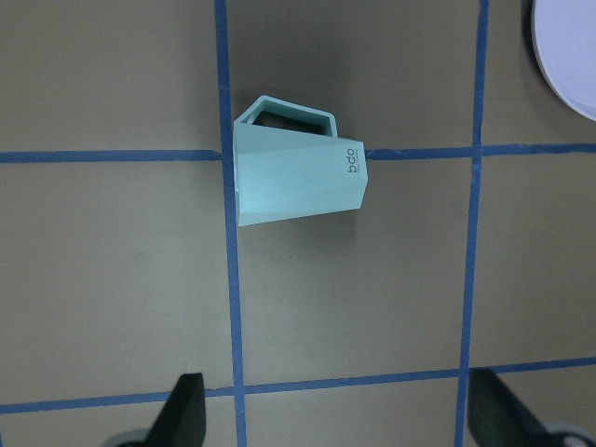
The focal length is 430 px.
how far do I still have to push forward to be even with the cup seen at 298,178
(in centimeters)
18.6 cm

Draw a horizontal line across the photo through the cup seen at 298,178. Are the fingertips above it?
no

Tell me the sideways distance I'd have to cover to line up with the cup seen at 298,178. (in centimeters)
left: 1.6 cm

